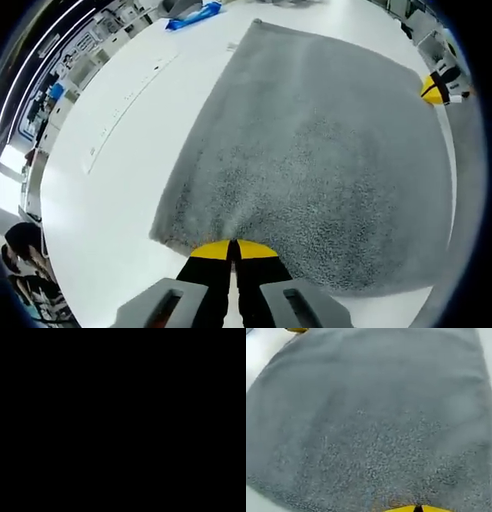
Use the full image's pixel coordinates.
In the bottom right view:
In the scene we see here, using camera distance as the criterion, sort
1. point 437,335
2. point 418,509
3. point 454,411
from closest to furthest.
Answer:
point 418,509
point 454,411
point 437,335

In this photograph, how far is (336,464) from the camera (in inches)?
5.62

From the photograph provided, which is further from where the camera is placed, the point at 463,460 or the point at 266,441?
the point at 266,441

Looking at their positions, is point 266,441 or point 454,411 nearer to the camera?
point 454,411

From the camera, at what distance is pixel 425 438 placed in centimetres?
13.6

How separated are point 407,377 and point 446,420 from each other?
6.2cm

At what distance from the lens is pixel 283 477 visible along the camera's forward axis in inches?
5.77

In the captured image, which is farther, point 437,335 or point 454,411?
point 437,335

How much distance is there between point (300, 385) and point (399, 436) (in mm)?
141

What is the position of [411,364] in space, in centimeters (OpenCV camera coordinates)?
(4.5, -6.3, 18.6)

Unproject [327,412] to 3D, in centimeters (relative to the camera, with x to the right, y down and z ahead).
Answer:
(-4.2, -0.8, 17.4)

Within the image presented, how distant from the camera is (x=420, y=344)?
20.6 cm

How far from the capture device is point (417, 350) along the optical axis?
0.20 meters

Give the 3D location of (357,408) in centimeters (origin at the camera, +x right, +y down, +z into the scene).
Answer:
(-1.1, -1.1, 16.8)

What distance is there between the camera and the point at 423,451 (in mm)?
130

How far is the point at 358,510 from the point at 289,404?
14.2 centimetres

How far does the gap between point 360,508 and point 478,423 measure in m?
0.12

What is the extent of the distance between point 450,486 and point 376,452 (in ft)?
0.21

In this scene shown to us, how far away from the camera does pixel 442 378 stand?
167mm

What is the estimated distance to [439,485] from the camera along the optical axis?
0.12m

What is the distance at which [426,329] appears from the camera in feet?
0.73

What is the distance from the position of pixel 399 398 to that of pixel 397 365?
0.158ft

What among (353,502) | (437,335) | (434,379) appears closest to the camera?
(353,502)
